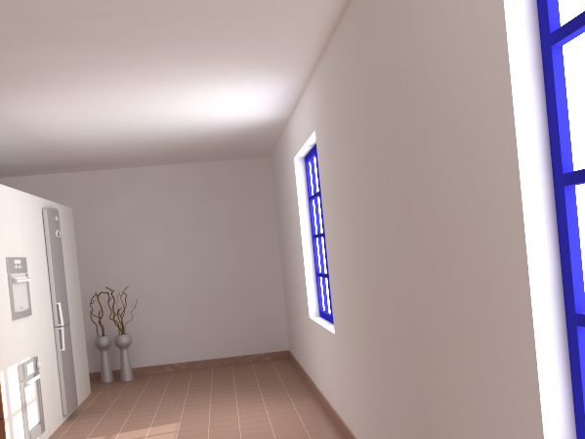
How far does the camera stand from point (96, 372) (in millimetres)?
10503

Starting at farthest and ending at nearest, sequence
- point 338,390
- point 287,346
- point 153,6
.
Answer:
point 287,346
point 338,390
point 153,6

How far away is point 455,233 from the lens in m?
2.72

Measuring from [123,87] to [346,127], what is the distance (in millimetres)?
1857

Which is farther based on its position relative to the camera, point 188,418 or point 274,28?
point 188,418

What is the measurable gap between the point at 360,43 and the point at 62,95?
8.70ft

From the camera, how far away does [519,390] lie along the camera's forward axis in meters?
2.23

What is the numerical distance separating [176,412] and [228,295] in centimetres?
309

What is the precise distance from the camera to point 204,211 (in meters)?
10.7

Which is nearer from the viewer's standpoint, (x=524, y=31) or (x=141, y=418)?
(x=524, y=31)

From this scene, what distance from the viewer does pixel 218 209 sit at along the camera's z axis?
1071cm

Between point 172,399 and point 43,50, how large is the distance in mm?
4533

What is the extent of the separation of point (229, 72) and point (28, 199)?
2.58 m

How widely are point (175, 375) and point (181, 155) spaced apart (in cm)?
255

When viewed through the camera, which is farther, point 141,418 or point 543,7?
point 141,418

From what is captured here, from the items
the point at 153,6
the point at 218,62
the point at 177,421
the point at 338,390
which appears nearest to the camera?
the point at 153,6

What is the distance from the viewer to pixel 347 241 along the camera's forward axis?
5050mm

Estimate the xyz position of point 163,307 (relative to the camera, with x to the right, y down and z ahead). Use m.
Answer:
(-1.55, 1.07, 10.61)

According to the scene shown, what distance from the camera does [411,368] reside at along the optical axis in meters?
3.56

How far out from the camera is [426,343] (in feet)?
10.7

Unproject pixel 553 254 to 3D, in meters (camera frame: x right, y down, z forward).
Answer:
(0.64, 0.09, 2.10)

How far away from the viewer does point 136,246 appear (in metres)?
10.6

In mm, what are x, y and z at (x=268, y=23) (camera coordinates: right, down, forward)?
(-122, -1009, 4560)
